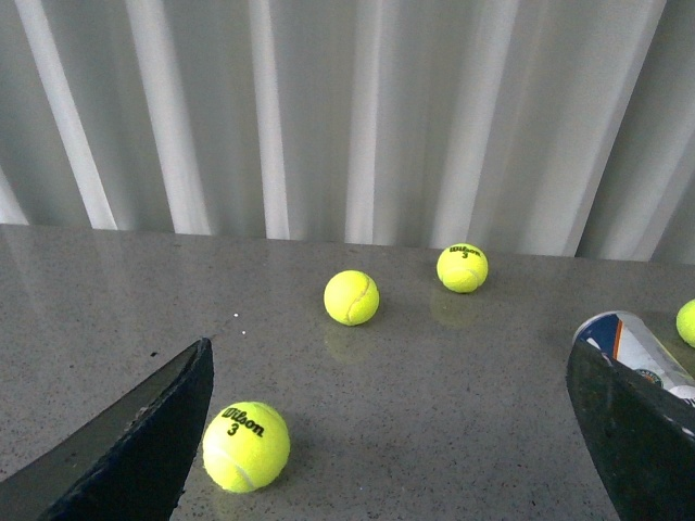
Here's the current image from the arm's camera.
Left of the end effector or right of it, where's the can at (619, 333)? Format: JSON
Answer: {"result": "right"}
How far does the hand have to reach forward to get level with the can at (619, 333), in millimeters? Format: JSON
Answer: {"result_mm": 237}
